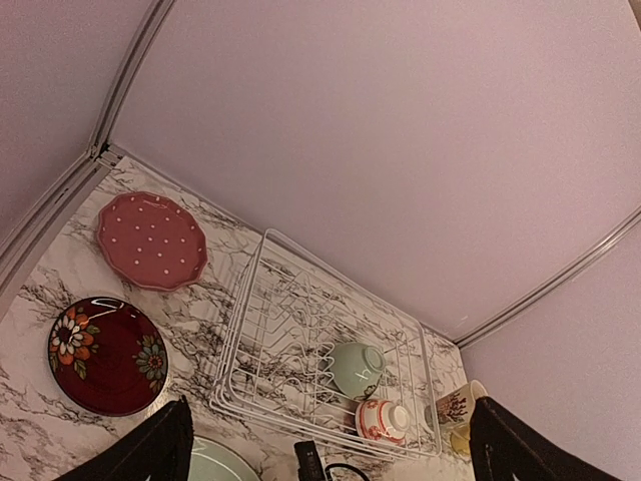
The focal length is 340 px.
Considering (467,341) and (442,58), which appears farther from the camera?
(467,341)

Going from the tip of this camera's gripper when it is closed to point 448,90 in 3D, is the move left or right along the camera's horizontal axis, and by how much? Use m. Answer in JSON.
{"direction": "right", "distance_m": 0.220}

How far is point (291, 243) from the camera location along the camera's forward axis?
76.1 centimetres

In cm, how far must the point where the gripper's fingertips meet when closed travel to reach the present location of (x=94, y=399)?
36.6

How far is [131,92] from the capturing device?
52.1 cm

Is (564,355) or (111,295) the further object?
(564,355)

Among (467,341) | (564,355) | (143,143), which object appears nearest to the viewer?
(143,143)

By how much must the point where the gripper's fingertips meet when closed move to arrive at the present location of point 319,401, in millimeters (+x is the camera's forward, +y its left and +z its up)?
(454, 13, -215)

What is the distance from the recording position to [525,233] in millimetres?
776

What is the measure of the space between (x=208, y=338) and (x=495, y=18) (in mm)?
720

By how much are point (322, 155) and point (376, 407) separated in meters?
0.473

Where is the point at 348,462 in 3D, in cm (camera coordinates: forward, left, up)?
(49.6, -3.6, -36.7)

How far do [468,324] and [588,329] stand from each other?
396 millimetres

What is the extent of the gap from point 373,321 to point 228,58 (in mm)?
654

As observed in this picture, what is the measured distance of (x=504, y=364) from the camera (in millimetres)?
922

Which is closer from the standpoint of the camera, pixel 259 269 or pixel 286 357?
pixel 286 357

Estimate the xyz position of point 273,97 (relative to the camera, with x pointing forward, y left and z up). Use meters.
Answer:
(0.554, 0.094, 0.264)

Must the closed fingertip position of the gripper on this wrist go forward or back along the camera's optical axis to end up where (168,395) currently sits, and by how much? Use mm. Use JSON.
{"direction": "forward", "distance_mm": 290}

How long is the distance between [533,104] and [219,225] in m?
0.682

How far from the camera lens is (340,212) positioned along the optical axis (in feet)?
2.376

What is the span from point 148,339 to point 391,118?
0.541 m

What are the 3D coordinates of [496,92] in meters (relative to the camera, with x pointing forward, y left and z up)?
(0.542, -0.321, 0.293)

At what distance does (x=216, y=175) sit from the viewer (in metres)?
0.652

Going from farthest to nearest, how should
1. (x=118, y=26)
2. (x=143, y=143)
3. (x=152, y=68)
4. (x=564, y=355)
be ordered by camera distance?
(x=564, y=355) > (x=143, y=143) > (x=152, y=68) > (x=118, y=26)

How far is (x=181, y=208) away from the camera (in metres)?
0.574

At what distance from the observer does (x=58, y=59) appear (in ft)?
0.853

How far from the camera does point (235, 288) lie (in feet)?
1.915
